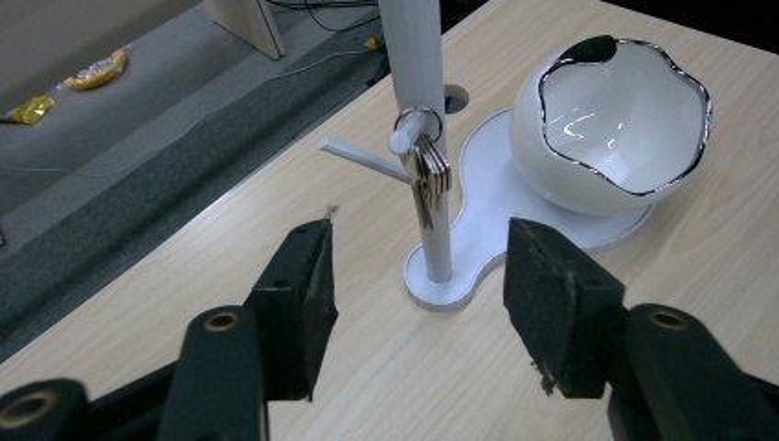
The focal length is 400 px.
Input: I'm curious how wide the glossy white bowl at 609,124 is. (Unit: inches) A rough figure will do. Just the number.
Output: 5
Input: Give the depth of the glossy white bowl at 609,124 relative to the camera. (Unit: inches) A rough figure will do. Just the number.
Output: 13
